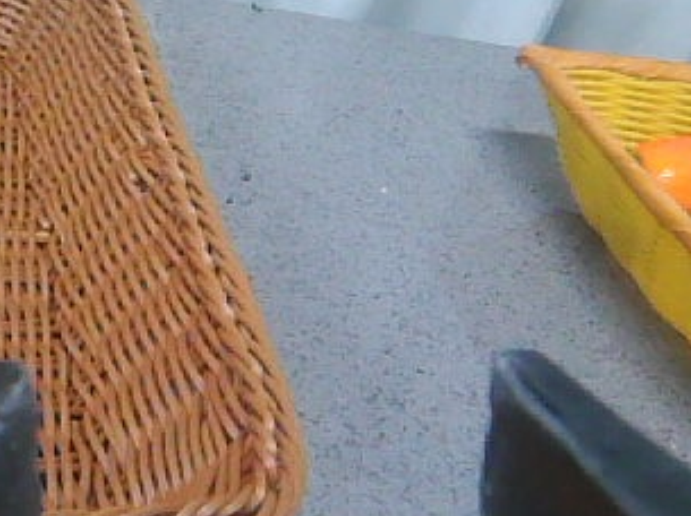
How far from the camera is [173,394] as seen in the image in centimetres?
31.4

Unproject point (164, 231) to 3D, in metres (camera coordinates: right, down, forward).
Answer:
(-0.057, -0.008, 0.347)

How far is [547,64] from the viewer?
0.556 metres

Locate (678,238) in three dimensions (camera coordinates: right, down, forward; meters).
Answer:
(0.132, -0.008, 0.460)

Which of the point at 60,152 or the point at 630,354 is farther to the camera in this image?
the point at 630,354

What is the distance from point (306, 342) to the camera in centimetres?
42.0

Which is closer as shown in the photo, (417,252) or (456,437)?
(456,437)

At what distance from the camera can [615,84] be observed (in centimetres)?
57.2

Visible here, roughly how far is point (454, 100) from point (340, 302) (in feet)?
0.732

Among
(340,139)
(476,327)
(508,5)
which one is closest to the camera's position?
(476,327)

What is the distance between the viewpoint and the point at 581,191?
546 millimetres

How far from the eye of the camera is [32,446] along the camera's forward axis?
4.11 inches

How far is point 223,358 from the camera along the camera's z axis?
30.3 cm

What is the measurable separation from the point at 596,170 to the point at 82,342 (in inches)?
10.60

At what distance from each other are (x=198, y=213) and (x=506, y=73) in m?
0.387

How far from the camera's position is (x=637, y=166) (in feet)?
1.604

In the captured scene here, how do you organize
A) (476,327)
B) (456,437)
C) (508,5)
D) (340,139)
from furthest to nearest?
(508,5)
(340,139)
(476,327)
(456,437)

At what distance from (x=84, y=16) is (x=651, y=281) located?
0.266 metres

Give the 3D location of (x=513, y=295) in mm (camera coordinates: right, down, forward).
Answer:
(72, 16, 493)

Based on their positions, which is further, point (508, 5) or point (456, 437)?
point (508, 5)

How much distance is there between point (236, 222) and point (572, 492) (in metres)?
0.378

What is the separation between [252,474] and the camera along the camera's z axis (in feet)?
0.890

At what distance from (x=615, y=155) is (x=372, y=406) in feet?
0.569
